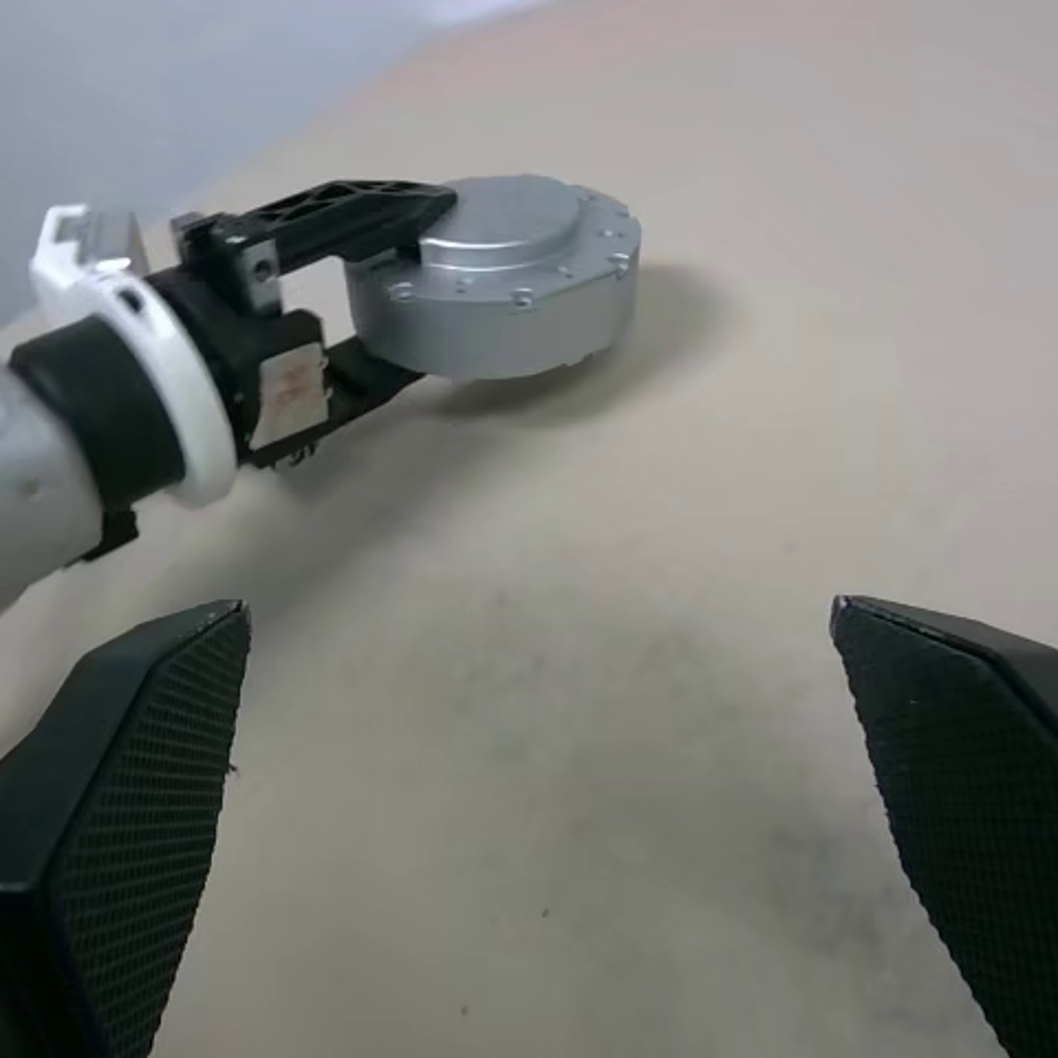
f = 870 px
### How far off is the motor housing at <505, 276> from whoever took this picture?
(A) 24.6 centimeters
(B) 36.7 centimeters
A

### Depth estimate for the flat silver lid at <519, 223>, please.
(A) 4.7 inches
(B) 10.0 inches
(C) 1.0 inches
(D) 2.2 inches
B

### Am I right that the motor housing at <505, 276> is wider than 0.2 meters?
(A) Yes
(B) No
B

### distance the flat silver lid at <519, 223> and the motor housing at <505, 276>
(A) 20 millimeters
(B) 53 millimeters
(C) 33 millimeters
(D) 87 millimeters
A

